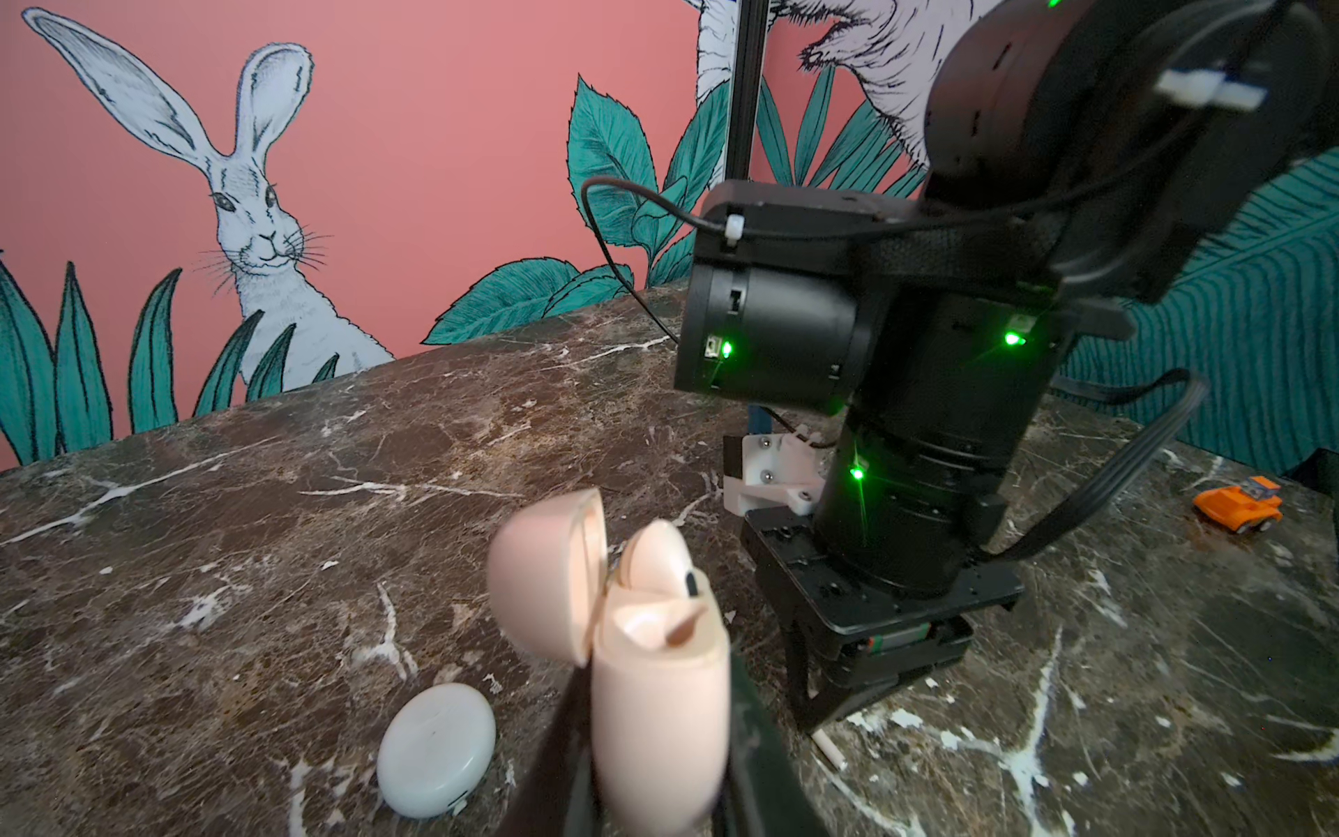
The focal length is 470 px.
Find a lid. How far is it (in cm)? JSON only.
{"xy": [551, 547], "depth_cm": 7.1}
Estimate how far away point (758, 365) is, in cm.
14.9
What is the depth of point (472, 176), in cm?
55.8
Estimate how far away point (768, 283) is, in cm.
14.4
